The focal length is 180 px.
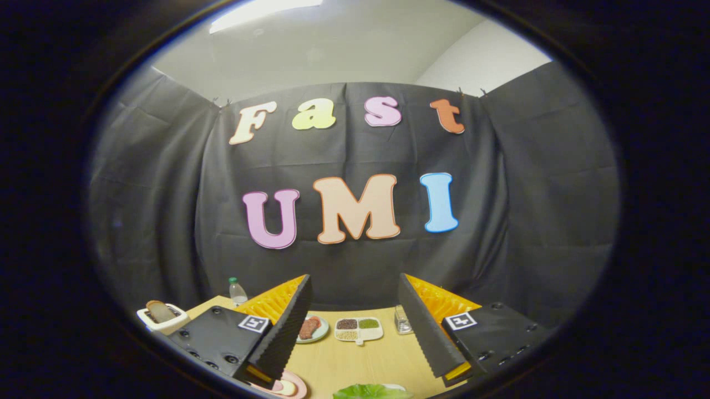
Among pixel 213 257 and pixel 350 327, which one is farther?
pixel 213 257

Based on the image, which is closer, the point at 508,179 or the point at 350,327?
the point at 350,327

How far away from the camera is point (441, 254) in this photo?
75.9 centimetres

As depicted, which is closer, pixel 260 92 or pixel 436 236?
pixel 436 236

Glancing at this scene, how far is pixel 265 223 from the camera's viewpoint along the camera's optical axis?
2.564 feet

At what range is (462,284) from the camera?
0.747 m

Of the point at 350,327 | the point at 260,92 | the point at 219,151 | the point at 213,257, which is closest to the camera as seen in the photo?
the point at 350,327

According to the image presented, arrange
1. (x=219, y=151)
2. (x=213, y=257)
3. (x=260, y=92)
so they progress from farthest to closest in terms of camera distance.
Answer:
1. (x=260, y=92)
2. (x=219, y=151)
3. (x=213, y=257)

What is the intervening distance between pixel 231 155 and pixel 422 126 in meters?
1.043

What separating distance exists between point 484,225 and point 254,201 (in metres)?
1.155

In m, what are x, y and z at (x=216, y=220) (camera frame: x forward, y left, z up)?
(0.763, 0.778, -0.084)

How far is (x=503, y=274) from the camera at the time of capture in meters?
0.708

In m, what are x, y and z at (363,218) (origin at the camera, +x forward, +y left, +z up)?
(0.771, -0.017, -0.055)

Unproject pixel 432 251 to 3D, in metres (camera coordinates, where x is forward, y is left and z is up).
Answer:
(0.765, -0.336, -0.238)

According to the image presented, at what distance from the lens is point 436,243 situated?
0.767 metres

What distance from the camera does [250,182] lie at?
78.9 centimetres

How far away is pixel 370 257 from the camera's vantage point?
761 mm

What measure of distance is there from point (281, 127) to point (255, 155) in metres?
0.214

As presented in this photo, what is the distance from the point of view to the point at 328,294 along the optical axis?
0.750 metres

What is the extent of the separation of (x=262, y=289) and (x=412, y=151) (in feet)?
3.533

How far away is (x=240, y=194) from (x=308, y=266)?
1.751 ft

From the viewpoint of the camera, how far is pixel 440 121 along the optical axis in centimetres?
80.9

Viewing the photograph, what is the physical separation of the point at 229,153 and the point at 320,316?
1.033 meters
